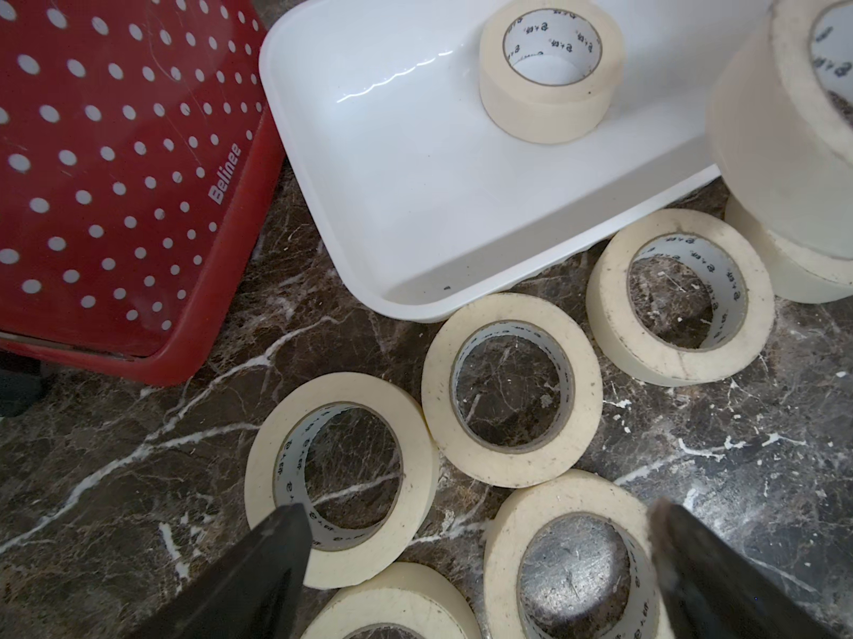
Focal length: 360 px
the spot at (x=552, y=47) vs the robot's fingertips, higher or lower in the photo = higher
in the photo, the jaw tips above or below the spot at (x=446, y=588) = above
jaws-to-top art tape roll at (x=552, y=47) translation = right: 67mm, up: 147mm, forward: 334mm
